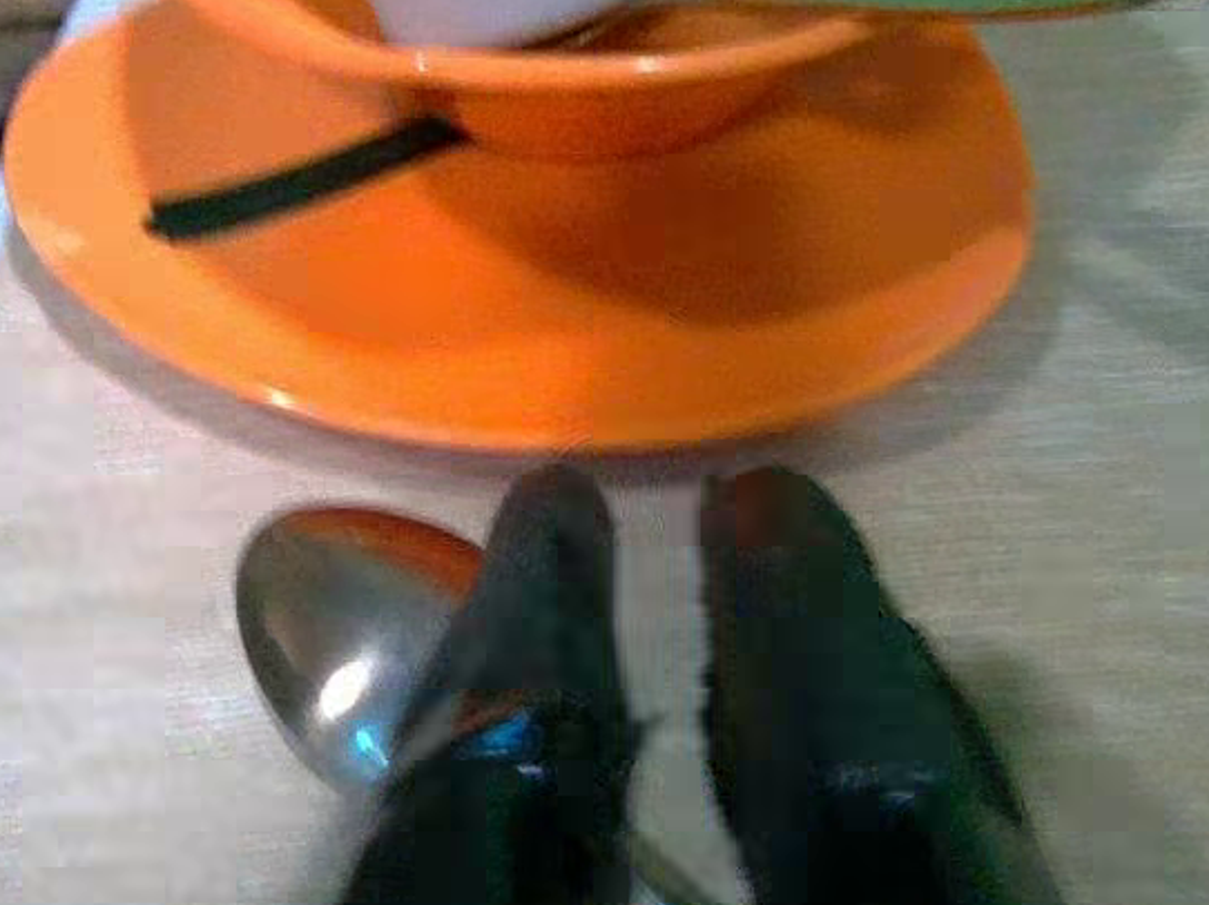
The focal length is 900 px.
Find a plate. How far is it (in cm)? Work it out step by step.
Pixel: (833, 295)
Edges: (16, 214), (1026, 248)
Size in the image = √((1026 - 16)² + (248 - 214)²) = 1011 px
Actual size ≈ 20.9 cm
Depth = focal length × actual size / size in the image = 900 × 20.9 / 1011 = 18.6 cm
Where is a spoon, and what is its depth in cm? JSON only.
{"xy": [349, 594], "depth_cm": 15.1}
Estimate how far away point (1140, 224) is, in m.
0.193
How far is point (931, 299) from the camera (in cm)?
16.5
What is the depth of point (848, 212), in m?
0.188
